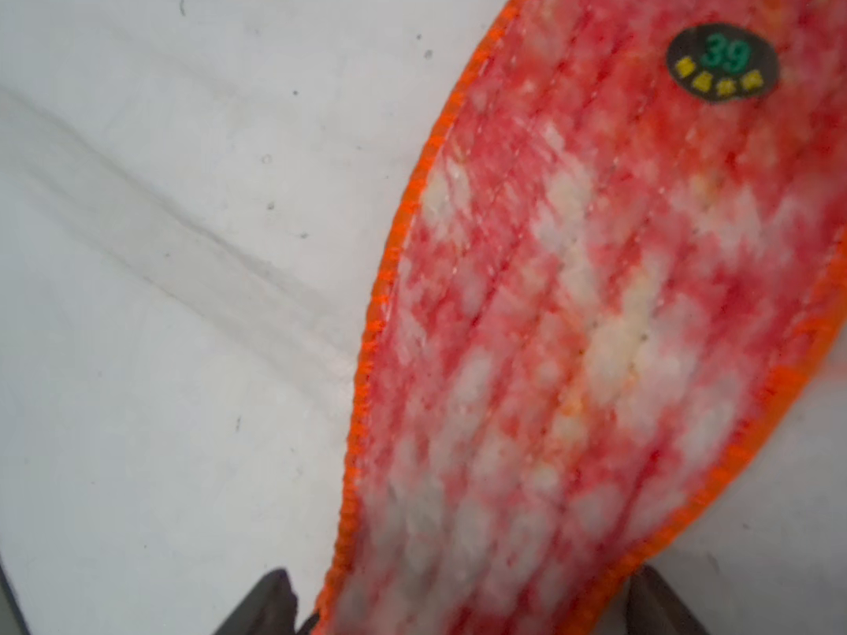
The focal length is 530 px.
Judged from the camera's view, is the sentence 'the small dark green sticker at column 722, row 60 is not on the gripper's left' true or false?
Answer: true
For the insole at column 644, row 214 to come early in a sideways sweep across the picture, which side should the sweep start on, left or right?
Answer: right
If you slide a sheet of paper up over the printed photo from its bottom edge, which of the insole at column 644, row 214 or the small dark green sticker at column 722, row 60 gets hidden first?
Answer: the insole
